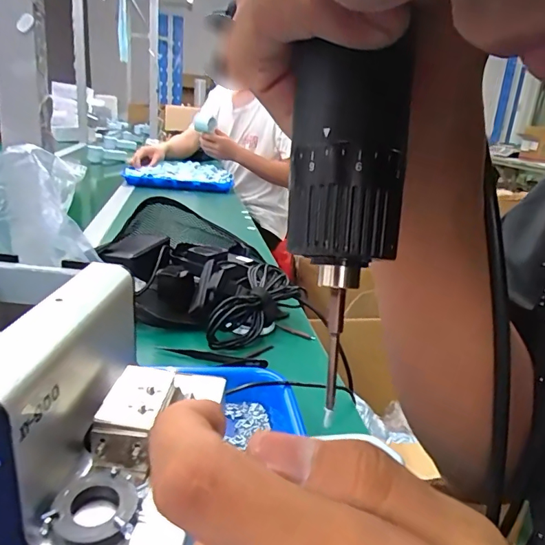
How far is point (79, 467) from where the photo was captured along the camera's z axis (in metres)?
0.196

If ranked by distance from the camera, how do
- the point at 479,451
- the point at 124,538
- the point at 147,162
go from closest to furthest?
the point at 124,538 → the point at 479,451 → the point at 147,162

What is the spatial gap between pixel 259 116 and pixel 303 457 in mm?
1867

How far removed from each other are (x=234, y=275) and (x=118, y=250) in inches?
6.07

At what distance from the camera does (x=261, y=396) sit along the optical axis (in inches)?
15.35

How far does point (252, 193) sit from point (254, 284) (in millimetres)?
1340

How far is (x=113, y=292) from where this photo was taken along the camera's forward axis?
9.12 inches

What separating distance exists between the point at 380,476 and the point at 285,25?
115 millimetres

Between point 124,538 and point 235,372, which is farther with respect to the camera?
point 235,372

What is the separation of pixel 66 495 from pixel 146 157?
1.506 m

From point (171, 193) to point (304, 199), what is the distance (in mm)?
1341

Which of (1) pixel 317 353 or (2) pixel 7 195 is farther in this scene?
(1) pixel 317 353

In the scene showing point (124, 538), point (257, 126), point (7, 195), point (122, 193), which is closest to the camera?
point (124, 538)

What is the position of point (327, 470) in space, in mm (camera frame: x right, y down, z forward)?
(13, 46, 109)

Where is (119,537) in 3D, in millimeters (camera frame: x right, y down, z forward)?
(-55, 96, 168)

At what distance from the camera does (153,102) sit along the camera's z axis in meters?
2.660

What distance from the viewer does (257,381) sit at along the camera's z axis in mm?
379

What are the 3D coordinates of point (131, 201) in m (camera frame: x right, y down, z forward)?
(-0.378, -0.190, 1.241)

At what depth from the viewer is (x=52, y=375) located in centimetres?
17.1

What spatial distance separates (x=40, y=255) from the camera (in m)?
0.461

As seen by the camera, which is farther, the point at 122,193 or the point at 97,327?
the point at 122,193

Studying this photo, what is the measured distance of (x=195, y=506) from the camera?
0.303 ft

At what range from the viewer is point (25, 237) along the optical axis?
1.523 ft
